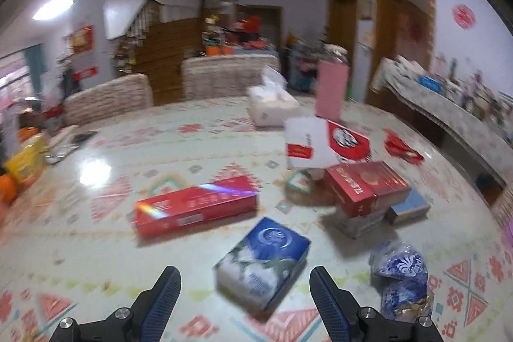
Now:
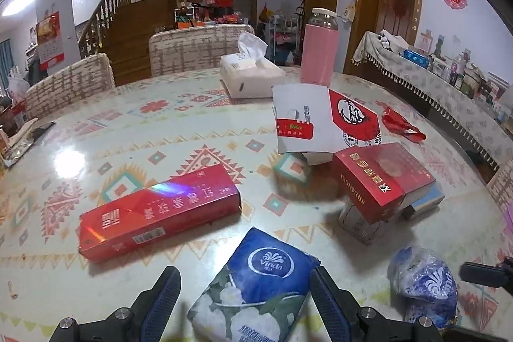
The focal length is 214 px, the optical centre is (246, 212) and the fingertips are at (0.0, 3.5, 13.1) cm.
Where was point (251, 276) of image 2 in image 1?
[259, 244]
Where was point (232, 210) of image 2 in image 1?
[251, 208]
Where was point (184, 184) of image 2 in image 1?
[217, 186]
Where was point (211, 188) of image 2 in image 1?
[237, 190]
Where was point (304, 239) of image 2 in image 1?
[302, 231]
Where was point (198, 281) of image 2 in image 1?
[224, 250]
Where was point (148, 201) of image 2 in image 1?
[191, 196]
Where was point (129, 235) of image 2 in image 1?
[175, 218]
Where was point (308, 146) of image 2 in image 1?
[308, 164]
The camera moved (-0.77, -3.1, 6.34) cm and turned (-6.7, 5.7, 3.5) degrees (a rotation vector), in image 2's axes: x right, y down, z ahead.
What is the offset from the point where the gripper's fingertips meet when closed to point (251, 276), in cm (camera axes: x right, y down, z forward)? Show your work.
Same point in image 1: (259, 244)
Lens distortion: small
With the camera's turn undone = (259, 244) rotated by (6.7, -5.7, -3.5) degrees = (239, 219)
Shift in y = 219 − 276 = -57 px
Pixels from centre = 219 − 212 = 7 px
Depth = (focal length × move down − pixels from centre × move ahead) / shift = (214 × (-3.1) − 7 × 6.34) / (-57) = (-663.4 − 44.38) / (-57) = -707.78 / (-57) = 12.4 cm
Right of the camera = (x − centre x) × depth / focal length = (251 − 246) × 12.4 / 214 = 0.3 cm
Down from the camera = (y − centre y) × depth / focal length = (276 − 212) × 12.4 / 214 = 3.7 cm
Offset = (right, down, depth) − fingertips = (0.3, 3.7, 12.4) − (0.0, 3.5, 13.1) = (0.3, 0.2, -0.7) cm
Between the fingers? yes
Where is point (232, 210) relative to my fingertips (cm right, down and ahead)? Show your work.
Same point in image 1: (251, 208)
Lens distortion: small
With the camera's turn undone = (251, 208) rotated by (6.7, -5.7, -3.5) degrees = (229, 183)
Shift in y = 183 − 210 = -27 px
Pixels from centre = 183 − 212 = -29 px
Depth = (focal length × move down − pixels from centre × move ahead) / shift = (214 × (-3.1) − (-29) × 6.34) / (-27) = (-663.4 − (-183.86)) / (-27) = -479.54 / (-27) = 17.8 cm
Right of the camera = (x − centre x) × depth / focal length = (232 − 246) × 17.8 / 214 = -1.2 cm
Down from the camera = (y − centre y) × depth / focal length = (210 − 212) × 17.8 / 214 = -0.2 cm
Offset = (right, down, depth) − fingertips = (-1.2, -0.2, 17.8) − (0.0, 3.5, 13.1) = (-1.2, -3.7, 4.7) cm
Between the fingers? no
